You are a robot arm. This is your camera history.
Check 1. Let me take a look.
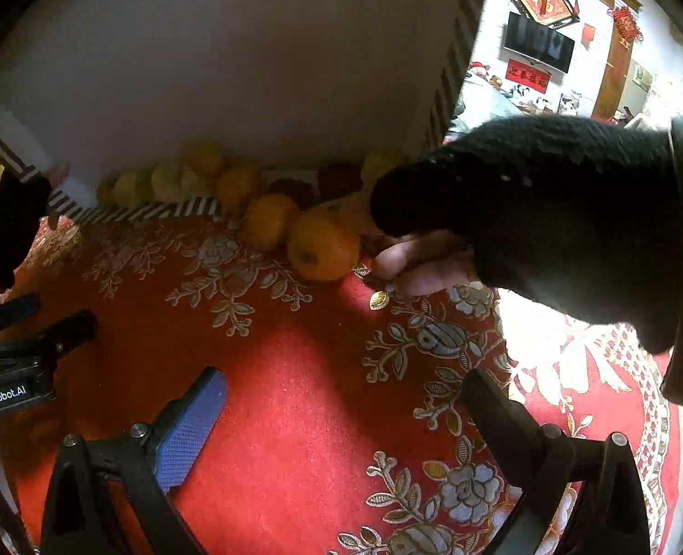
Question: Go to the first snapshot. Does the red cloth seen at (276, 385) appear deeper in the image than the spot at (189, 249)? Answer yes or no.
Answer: no

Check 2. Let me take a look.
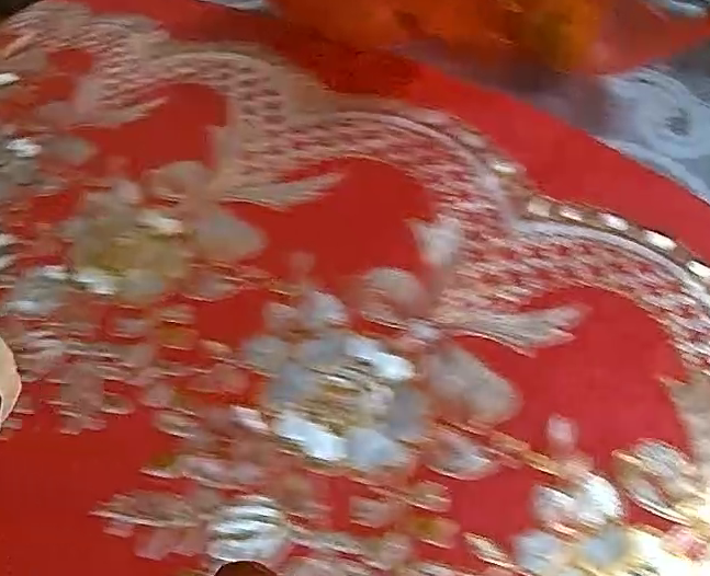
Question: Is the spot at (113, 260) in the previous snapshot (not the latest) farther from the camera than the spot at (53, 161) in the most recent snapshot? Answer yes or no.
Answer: no

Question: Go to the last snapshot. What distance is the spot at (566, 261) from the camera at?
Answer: approx. 23.8 cm

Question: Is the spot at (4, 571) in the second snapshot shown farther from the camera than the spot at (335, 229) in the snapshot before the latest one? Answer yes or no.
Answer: yes

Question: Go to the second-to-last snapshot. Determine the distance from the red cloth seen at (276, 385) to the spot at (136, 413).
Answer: approx. 7.5 cm

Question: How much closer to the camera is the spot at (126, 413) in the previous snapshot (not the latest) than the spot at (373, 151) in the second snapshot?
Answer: 18.1 cm

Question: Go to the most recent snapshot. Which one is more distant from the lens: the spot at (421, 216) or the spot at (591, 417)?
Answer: the spot at (421, 216)

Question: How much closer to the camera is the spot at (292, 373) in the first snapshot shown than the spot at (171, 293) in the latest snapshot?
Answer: 12.0 cm

